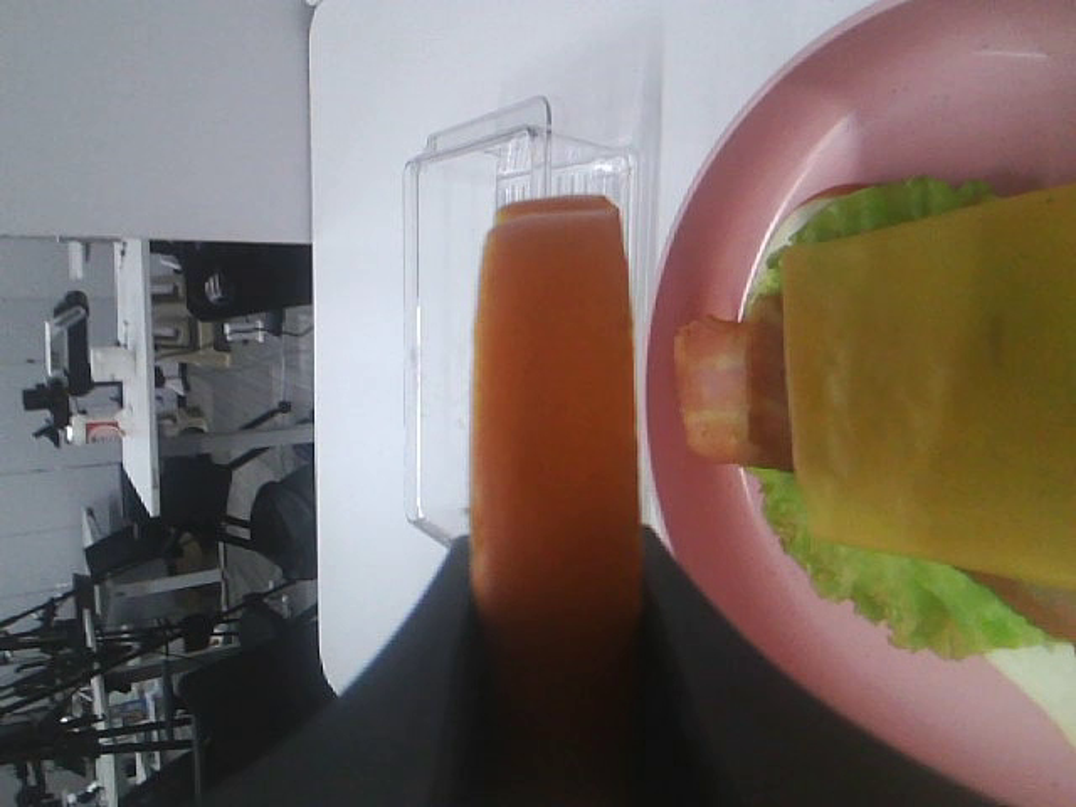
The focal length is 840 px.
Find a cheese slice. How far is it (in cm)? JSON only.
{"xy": [932, 327], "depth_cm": 19.8}
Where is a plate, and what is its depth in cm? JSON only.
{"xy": [954, 91], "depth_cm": 21.7}
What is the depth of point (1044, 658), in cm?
18.4
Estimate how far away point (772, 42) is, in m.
0.281
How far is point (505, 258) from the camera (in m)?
0.098
